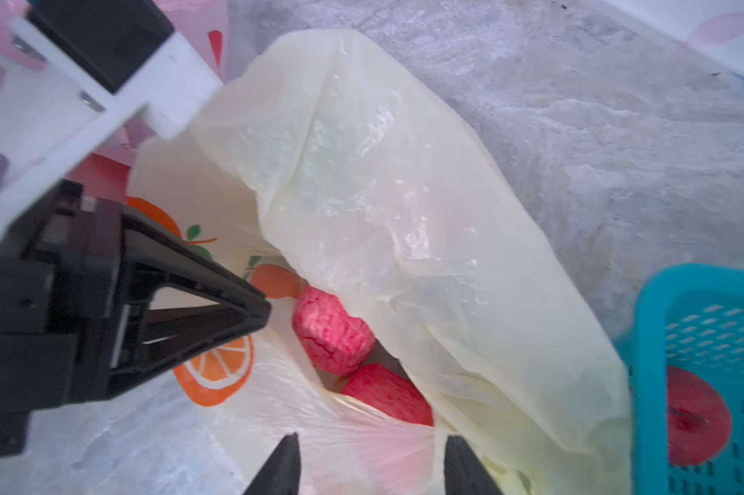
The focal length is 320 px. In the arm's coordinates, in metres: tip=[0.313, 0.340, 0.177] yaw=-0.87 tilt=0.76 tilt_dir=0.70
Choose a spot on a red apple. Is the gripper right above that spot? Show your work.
Red apple: at (388, 391)
Where the gripper would land: (382, 414)
Gap right in the picture ≈ 0.005 m
Gap up in the picture ≈ 0.013 m
Picture right, in the arm's axes = (cos(yaw), sin(yaw)) = (cos(-0.87), sin(-0.87)) = (0.645, -0.764)
Picture up, in the arm's axes = (-sin(yaw), cos(yaw)) = (0.764, 0.645)
Move = gap right · picture right + gap up · picture up = 0.005 · (0.645, -0.764) + 0.013 · (0.764, 0.645) = (0.013, 0.005) m
New position = tip + move = (0.313, 0.340) + (0.013, 0.005) = (0.326, 0.345) m
Distance to move = √(0.013² + 0.005²) = 0.014 m
Lined up (within 0.02 m)? 0.014 < 0.02, so yes
